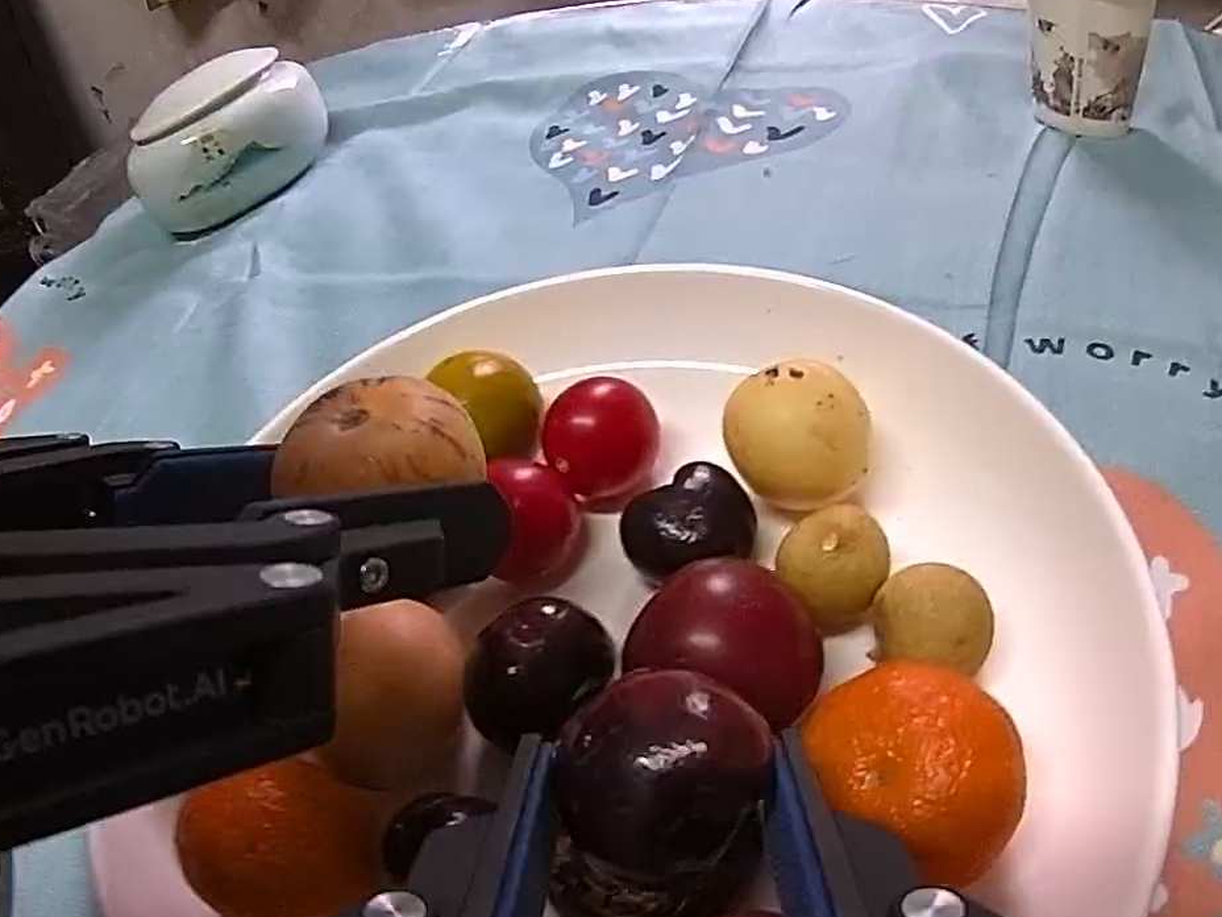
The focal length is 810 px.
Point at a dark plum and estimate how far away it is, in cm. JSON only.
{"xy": [664, 768], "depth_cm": 10.8}
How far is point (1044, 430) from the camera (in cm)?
17.6
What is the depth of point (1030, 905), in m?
0.134
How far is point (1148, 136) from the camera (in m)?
0.314
